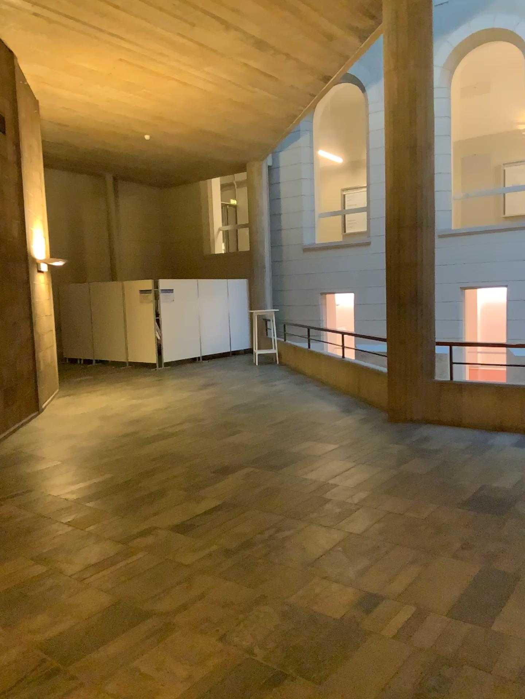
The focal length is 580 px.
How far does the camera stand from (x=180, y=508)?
416 centimetres

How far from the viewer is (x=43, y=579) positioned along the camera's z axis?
3.19m

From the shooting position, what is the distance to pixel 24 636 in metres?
2.65

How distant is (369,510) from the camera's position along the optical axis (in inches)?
158

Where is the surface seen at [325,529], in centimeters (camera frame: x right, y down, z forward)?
(41, 121, 373)

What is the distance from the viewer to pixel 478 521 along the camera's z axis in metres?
3.77

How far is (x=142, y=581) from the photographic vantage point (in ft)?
10.2

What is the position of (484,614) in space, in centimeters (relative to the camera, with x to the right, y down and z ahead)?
(104, 127, 271)

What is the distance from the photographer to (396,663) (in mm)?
2391

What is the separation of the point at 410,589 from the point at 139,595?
138 cm

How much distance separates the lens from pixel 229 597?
2926 mm

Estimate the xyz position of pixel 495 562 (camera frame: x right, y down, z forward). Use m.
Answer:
(1.29, 1.22, 3.21)

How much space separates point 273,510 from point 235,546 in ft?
1.99

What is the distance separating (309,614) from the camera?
109 inches
